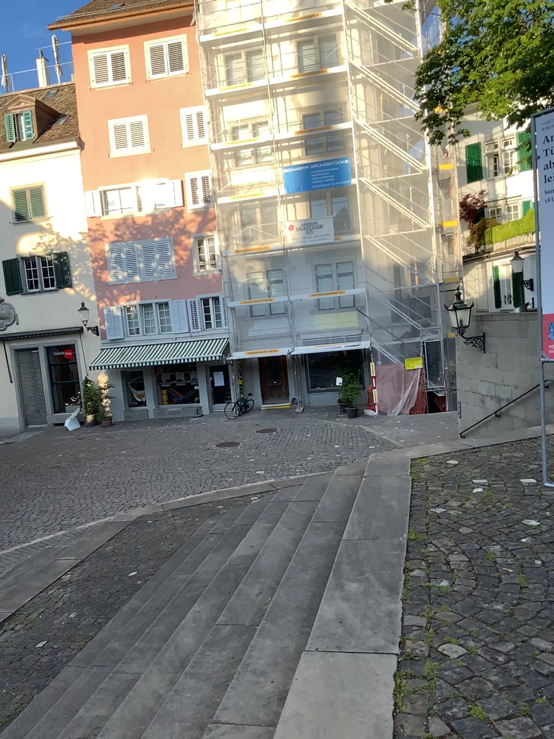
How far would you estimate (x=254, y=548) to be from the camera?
459 cm

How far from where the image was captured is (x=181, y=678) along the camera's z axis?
295 centimetres

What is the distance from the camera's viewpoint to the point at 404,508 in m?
4.14

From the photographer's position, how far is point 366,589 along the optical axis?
292 centimetres

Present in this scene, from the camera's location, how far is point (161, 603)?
14.8ft

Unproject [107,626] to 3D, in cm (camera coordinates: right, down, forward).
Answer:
(-130, 203, 473)

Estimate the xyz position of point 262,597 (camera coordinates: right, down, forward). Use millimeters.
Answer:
(-73, 1320, 3443)

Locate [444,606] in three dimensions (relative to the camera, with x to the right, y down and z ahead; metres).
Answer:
(0.74, 1.08, 2.71)

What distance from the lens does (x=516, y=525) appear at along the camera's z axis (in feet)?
11.9

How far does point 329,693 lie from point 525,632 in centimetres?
88

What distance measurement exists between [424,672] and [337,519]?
209 centimetres

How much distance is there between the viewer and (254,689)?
7.91 feet

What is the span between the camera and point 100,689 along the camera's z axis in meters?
3.40

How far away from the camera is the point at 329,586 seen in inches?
118
